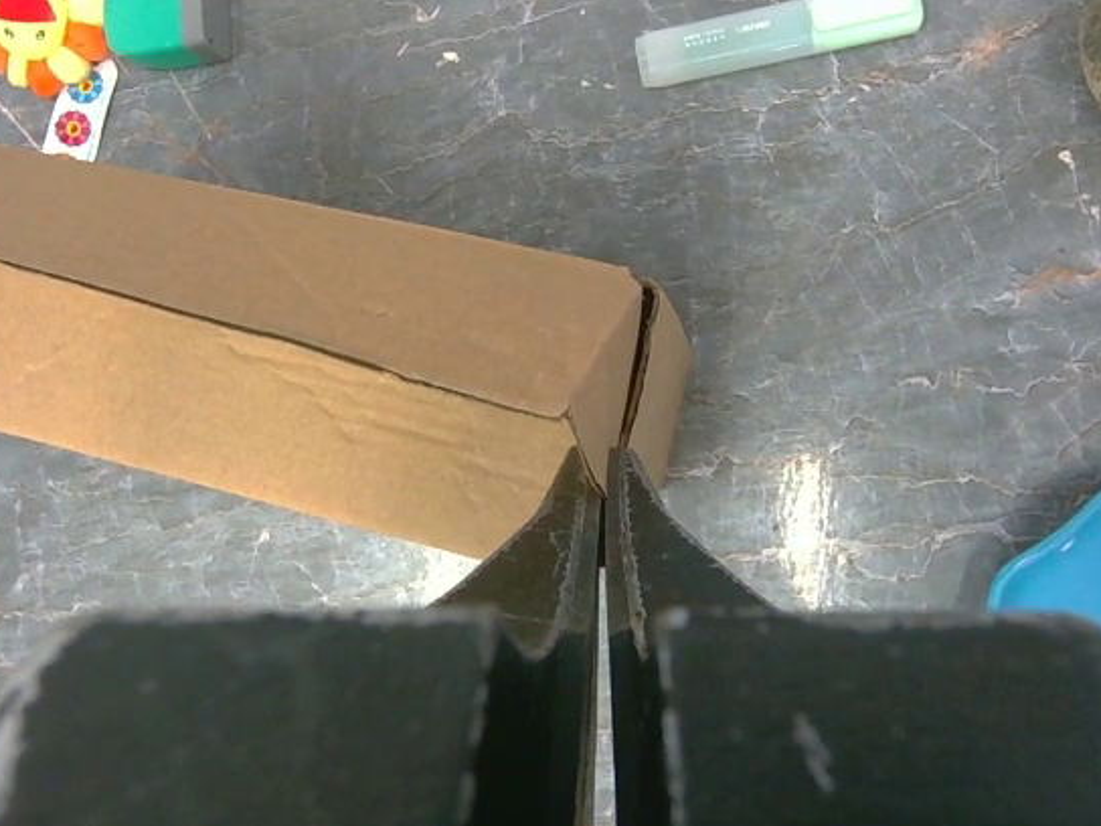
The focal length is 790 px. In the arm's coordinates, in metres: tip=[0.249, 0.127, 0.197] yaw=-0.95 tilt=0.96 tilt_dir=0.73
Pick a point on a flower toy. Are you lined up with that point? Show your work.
Flower toy: at (37, 19)
Where the gripper would land if lowered vertically: (680, 441)
Gap right in the picture ≈ -0.296 m
Gap up in the picture ≈ 0.198 m
Picture right, in the arm's axes = (cos(yaw), sin(yaw)) = (cos(-0.95), sin(-0.95)) = (0.582, -0.813)
Picture up, in the arm's axes = (-sin(yaw), cos(yaw)) = (0.813, 0.582)
Move = gap right * picture right + gap up * picture up = -0.296 * (0.582, -0.813) + 0.198 * (0.813, 0.582) = (-0.011, 0.356) m
Goal = tip + move = (0.249, 0.127) + (-0.011, 0.356) = (0.238, 0.483) m
Distance to move = sqrt((-0.011)^2 + 0.356^2) = 0.356 m
Lined up (within 0.02 m)? 0.356 >= 0.02, so no
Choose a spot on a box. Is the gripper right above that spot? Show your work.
Box: at (387, 375)
Where the gripper would land if lowered vertically: (680, 441)
Gap right in the picture ≈ -0.042 m
Gap up in the picture ≈ 0.017 m
Picture right, in the arm's axes = (cos(yaw), sin(yaw)) = (cos(-0.95), sin(-0.95)) = (0.582, -0.813)
Picture up, in the arm's axes = (-sin(yaw), cos(yaw)) = (0.813, 0.582)
Move = gap right * picture right + gap up * picture up = -0.042 * (0.582, -0.813) + 0.017 * (0.813, 0.582) = (-0.011, 0.044) m
Goal = tip + move = (0.249, 0.127) + (-0.011, 0.044) = (0.238, 0.171) m
Distance to move = sqrt((-0.011)^2 + 0.044^2) = 0.045 m
Lined up (within 0.02 m)? 0.045 >= 0.02, so no
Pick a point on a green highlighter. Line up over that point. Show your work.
Green highlighter: at (873, 11)
Where the gripper would land if lowered vertically: (680, 441)
Gap right in the picture ≈ 0.082 m
Gap up in the picture ≈ 0.173 m
Picture right, in the arm's axes = (cos(yaw), sin(yaw)) = (cos(-0.95), sin(-0.95)) = (0.582, -0.813)
Picture up, in the arm's axes = (-sin(yaw), cos(yaw)) = (0.813, 0.582)
Move = gap right * picture right + gap up * picture up = 0.082 * (0.582, -0.813) + 0.173 * (0.813, 0.582) = (0.188, 0.034) m
Goal = tip + move = (0.249, 0.127) + (0.188, 0.034) = (0.437, 0.161) m
Distance to move = sqrt(0.188^2 + 0.034^2) = 0.191 m
Lined up already (within 0.02 m)? 0.191 >= 0.02, so no
